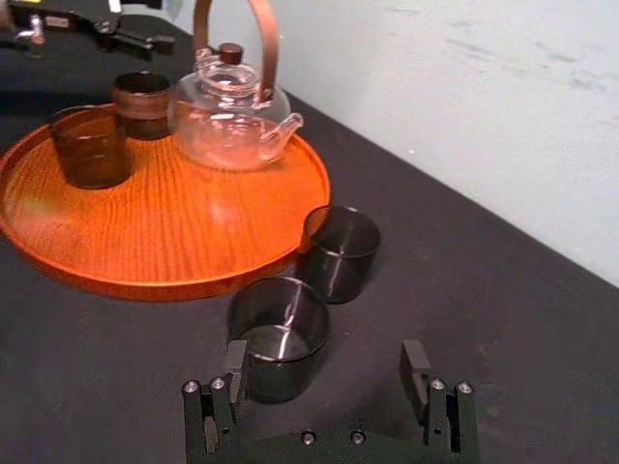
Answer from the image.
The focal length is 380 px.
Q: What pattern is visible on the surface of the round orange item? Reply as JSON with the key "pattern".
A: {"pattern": "wood grain"}
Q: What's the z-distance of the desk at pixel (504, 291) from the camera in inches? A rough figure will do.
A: The desk at pixel (504, 291) sits 14 inches from the camera.
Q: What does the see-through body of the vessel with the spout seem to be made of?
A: Clear glass or similar
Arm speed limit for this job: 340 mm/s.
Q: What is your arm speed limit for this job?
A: 340 mm/s
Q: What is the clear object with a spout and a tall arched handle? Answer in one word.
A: Teapot
